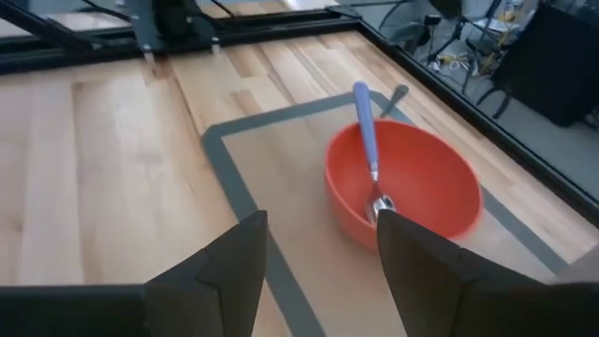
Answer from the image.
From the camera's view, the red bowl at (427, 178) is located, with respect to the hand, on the right.
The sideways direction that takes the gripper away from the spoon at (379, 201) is left.
